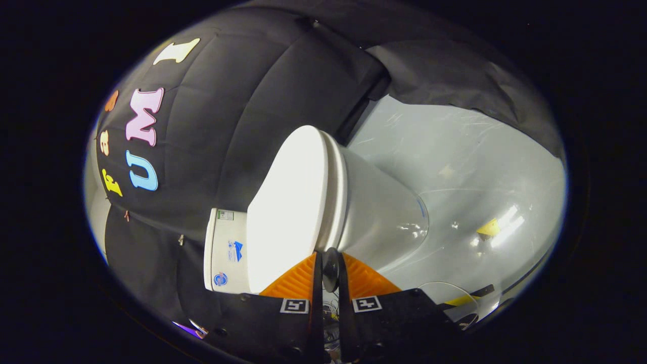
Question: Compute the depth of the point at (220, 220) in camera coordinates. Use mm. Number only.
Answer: 493

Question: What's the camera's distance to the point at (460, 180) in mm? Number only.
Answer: 363

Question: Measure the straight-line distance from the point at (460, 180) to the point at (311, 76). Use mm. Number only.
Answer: 755

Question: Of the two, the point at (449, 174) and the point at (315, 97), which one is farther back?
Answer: point at (315, 97)

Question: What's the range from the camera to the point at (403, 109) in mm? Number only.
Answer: 602

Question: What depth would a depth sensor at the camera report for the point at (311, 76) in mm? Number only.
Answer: 575

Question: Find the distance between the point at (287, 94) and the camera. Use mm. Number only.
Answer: 612

